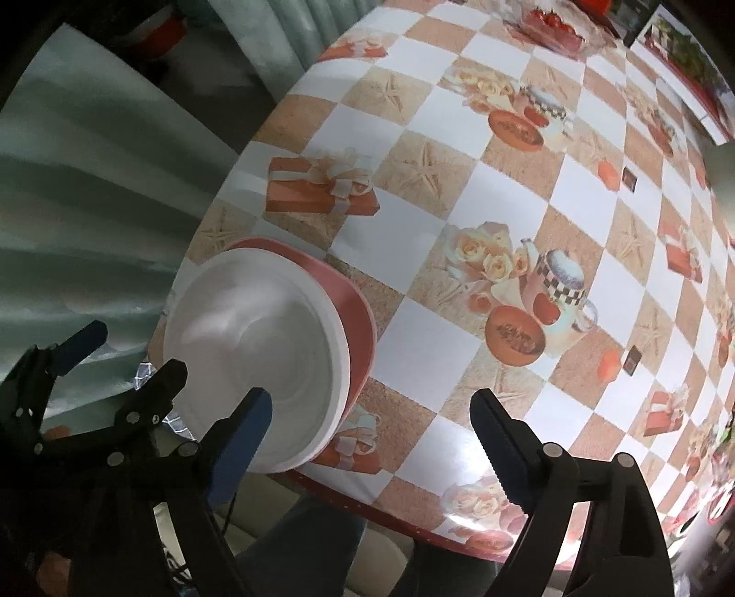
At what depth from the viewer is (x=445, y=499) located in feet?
0.617

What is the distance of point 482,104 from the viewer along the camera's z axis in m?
0.182

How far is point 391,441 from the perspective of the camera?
194 mm

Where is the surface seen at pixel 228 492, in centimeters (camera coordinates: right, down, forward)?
(-4.5, 5.9, 6.8)

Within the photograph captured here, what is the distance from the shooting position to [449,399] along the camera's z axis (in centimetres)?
18.9

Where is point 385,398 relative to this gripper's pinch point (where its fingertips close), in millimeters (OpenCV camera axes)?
(10, 26, 65)

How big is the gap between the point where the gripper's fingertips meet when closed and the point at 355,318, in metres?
0.073

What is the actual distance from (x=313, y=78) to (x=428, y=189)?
0.541 ft

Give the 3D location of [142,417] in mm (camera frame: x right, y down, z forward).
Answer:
(-92, 43, 80)

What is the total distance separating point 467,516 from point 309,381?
18.1cm

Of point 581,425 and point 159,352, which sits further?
point 159,352

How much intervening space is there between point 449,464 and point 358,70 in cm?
35.4

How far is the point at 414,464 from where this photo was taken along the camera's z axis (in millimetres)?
192

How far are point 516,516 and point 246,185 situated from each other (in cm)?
37.8

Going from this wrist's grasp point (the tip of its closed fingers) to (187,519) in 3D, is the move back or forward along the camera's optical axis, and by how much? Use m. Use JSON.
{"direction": "back", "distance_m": 0.085}

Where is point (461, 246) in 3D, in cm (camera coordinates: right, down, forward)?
(6.5, -4.5, 18.8)

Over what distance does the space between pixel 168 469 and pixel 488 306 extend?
0.199m

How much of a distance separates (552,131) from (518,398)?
0.764 feet

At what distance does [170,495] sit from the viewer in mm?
49

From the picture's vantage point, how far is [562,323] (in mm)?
178

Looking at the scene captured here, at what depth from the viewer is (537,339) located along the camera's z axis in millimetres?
181

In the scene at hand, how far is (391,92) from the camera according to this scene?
191mm

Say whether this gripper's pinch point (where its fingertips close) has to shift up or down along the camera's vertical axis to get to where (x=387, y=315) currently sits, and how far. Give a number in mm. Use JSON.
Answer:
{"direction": "up", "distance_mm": 33}
